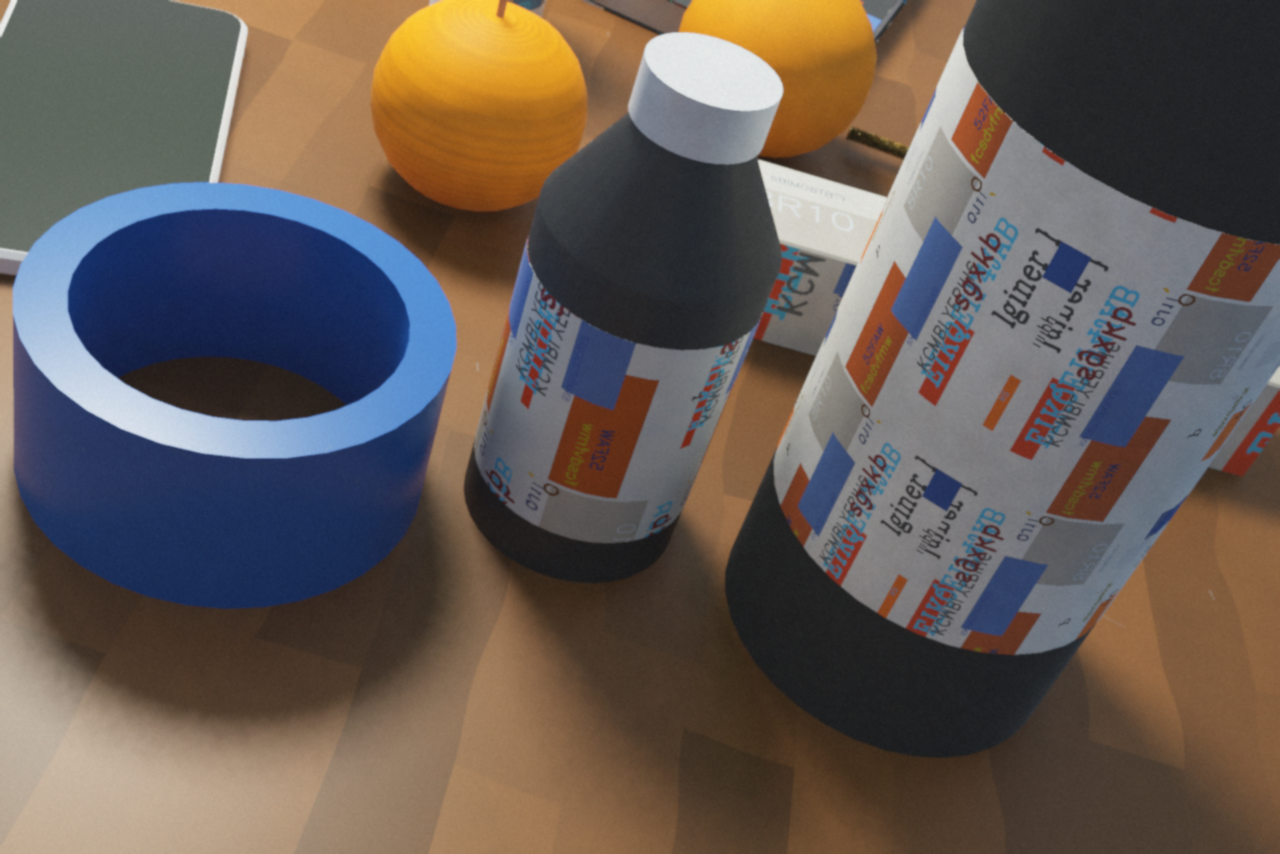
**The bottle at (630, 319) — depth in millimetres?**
The camera is 321 mm from the bottle at (630, 319).

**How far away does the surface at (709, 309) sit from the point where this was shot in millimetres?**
Close to 322 mm.

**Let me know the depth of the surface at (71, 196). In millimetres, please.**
421 mm from the camera.

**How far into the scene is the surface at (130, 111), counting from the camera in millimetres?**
It's roughly 458 mm from the lens.

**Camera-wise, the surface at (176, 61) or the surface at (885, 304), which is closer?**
Pretty sure it's the surface at (885, 304).

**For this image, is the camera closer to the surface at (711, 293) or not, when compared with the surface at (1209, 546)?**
yes

